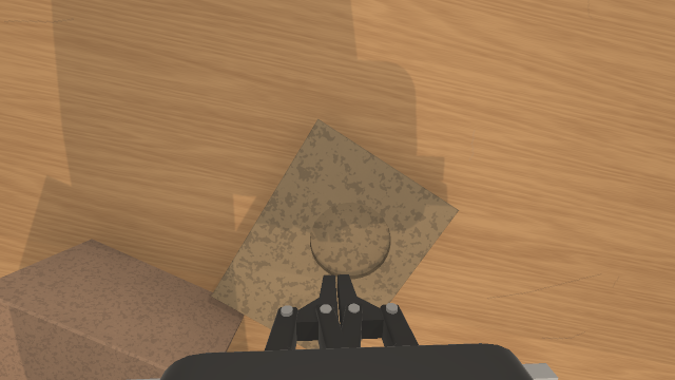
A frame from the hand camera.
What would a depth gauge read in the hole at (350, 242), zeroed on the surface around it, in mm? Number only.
4
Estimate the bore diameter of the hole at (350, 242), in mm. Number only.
45
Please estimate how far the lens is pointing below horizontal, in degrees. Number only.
79
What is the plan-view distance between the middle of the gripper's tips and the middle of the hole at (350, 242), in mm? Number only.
15
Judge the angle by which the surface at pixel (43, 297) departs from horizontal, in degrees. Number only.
90
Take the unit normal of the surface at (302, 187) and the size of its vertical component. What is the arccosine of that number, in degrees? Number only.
0
